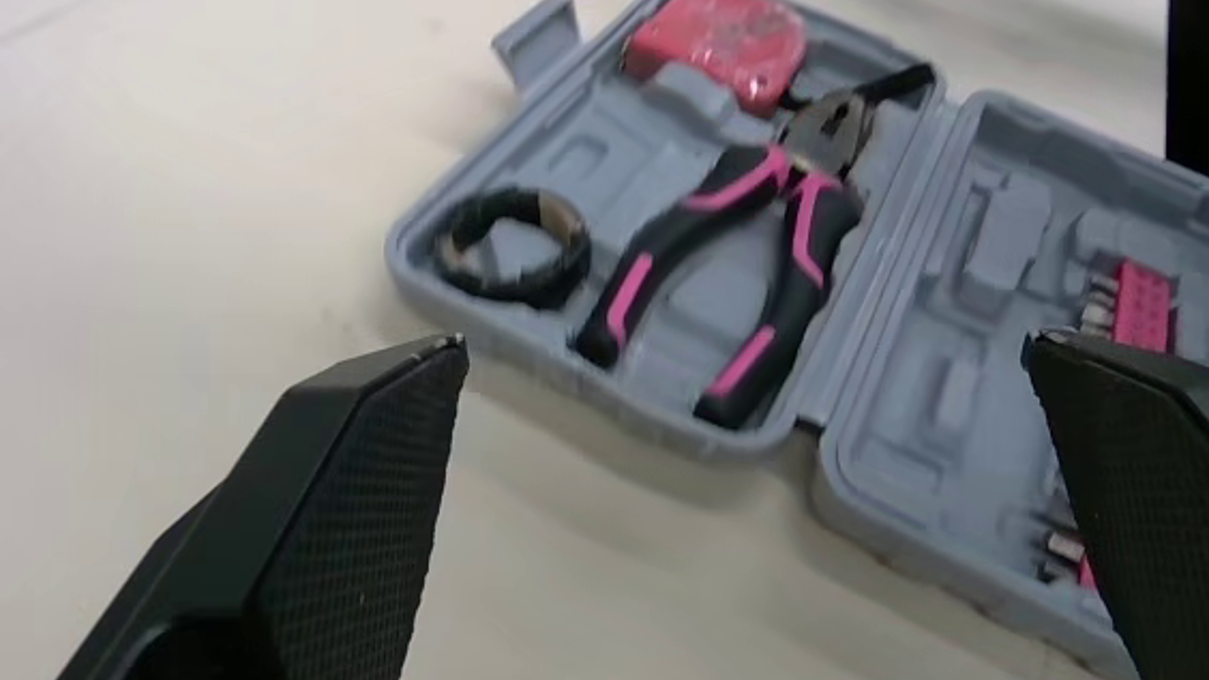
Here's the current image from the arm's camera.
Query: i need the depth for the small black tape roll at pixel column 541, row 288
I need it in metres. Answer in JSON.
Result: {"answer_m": 0.228}
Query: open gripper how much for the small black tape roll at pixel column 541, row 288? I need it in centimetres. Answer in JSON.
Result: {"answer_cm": 4.2}
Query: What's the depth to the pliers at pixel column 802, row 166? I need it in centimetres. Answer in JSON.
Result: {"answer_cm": 27.9}
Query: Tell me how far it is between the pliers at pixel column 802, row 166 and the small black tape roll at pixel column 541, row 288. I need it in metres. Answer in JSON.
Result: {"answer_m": 0.101}
